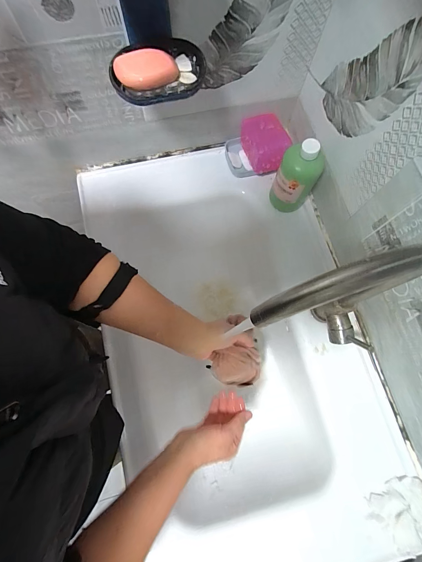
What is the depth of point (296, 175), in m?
0.493
